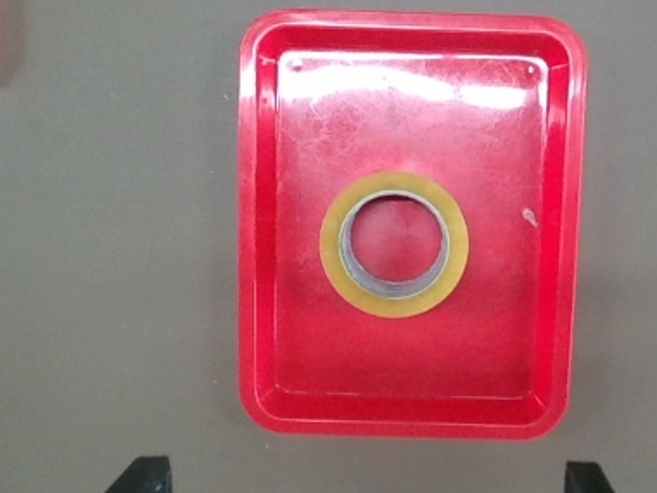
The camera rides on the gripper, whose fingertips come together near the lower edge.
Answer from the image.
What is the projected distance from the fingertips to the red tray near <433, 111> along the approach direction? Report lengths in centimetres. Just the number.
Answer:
39.1
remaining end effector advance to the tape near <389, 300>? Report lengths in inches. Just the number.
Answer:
13.3
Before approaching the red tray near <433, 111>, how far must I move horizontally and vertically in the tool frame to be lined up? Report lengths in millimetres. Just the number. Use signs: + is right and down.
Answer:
[+25, -114]
